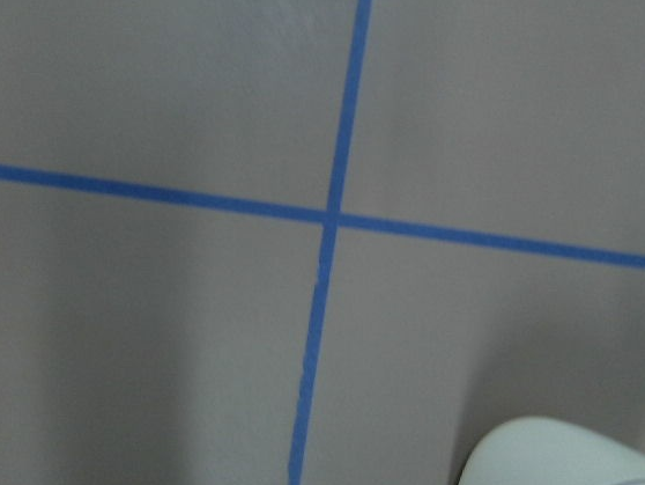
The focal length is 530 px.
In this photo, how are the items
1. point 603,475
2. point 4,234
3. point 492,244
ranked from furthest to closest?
point 492,244 > point 4,234 > point 603,475

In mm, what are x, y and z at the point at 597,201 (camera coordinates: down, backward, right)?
(-30, -396, 201)

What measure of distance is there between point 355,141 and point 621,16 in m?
0.219

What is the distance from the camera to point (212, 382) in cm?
36.3

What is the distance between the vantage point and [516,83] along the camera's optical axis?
388 mm

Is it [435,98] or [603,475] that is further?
[435,98]

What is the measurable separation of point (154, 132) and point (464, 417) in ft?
0.965

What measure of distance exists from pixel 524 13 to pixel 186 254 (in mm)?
294

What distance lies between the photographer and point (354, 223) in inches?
14.74

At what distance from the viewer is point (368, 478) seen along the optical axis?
377 mm

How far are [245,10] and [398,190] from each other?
0.161 meters

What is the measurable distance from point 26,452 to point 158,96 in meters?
0.253

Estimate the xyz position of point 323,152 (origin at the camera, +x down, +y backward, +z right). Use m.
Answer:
(-0.063, -0.371, 0.000)

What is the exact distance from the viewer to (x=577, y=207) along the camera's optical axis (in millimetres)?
395

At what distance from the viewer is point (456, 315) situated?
38.4 cm

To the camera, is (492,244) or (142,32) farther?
(492,244)

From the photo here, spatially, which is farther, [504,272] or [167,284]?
[504,272]

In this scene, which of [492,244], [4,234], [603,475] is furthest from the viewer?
[492,244]

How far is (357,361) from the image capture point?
1.232ft

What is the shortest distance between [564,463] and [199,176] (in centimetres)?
28.4

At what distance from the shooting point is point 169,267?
14.13 inches

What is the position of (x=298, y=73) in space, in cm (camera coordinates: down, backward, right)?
(-11.6, -36.9, -1.6)

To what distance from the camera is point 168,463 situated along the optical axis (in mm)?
360
